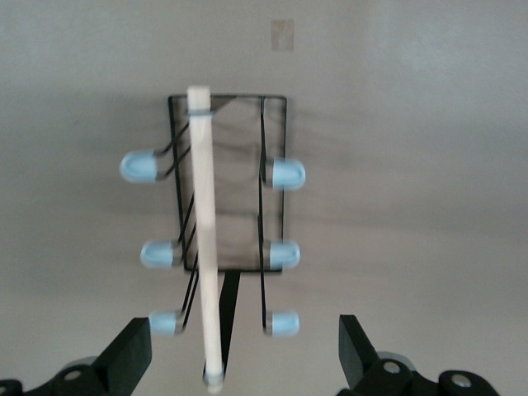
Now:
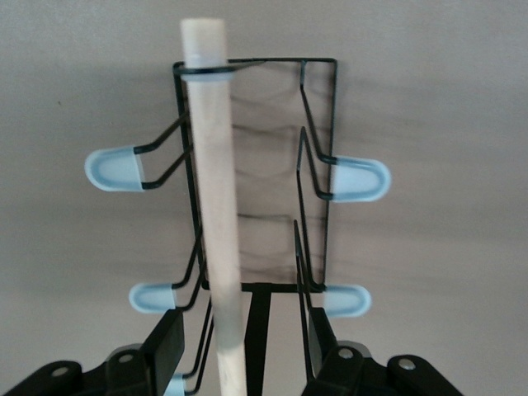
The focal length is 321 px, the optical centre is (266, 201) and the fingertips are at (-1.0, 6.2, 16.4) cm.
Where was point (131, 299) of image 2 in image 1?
[142, 255]
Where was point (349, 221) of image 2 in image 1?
[299, 216]
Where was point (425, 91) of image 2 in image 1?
[349, 120]
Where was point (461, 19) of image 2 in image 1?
[370, 73]
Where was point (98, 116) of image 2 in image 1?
[106, 134]
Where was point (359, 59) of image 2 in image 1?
[302, 97]
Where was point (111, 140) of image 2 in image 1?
[115, 152]
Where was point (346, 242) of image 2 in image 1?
[299, 232]
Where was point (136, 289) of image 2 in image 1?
[146, 247]
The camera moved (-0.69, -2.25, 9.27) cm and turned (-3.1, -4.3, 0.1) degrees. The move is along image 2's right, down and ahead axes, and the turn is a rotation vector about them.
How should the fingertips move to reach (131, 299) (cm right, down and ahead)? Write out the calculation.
Match in image 1: (142, 255)
Lens distortion: small
Without the rotation = (142, 255) rotated by (3.1, 4.3, -0.1) degrees = (170, 236)
Parallax in y = 236 - 299 = -63 px
Pixels from centre = 236 - 201 = 35 px
Depth = (focal length * move down - pixels from centre * move ahead) / parallax = (321 * (-2.25) - 35 * 9.27) / (-63) = (-722.25 - 324.45) / (-63) = -1046.7 / (-63) = 16.6 cm
Right of the camera = (x - centre x) * depth / focal length = (131 - 266) * 16.6 / 321 = -7.0 cm
Down from the camera = (y - centre y) * depth / focal length = (299 - 201) * 16.6 / 321 = 5.1 cm
Offset = (right, down, depth) - fingertips = (-7.0, 5.1, 16.6) - (-1.0, 6.2, 16.4) = (-6.0, -1.1, 0.2) cm
Would the fingertips close on that exact spot? no
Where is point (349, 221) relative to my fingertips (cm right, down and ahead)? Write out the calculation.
Match in image 1: (299, 216)
Lens distortion: small
Without the rotation = (299, 216) rotated by (3.1, 4.3, -0.1) degrees = (324, 199)
Parallax in x = 324 - 349 = -25 px
Pixels from centre = 324 - 266 = 58 px
Depth = (focal length * move right - pixels from centre * move ahead) / parallax = (321 * (-0.69) - 58 * 9.27) / (-25) = (-221.49 - 537.66) / (-25) = -759.15 / (-25) = 30.4 cm
Right of the camera = (x - centre x) * depth / focal length = (349 - 266) * 30.4 / 321 = 7.9 cm
Down from the camera = (y - centre y) * depth / focal length = (221 - 201) * 30.4 / 321 = 1.9 cm
Offset = (right, down, depth) - fingertips = (7.9, 1.9, 30.4) - (-1.0, 6.2, 16.4) = (8.9, -4.3, 14.0) cm
Would the fingertips close on that exact spot? no
